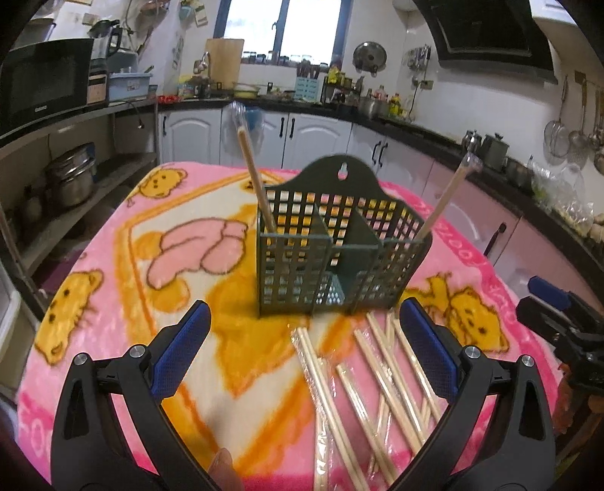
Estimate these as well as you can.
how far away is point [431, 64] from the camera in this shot about 1175 mm
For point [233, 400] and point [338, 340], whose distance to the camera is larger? point [338, 340]
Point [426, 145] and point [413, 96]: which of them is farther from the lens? point [413, 96]
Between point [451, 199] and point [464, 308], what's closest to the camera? point [464, 308]
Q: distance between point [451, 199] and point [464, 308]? about 443 mm
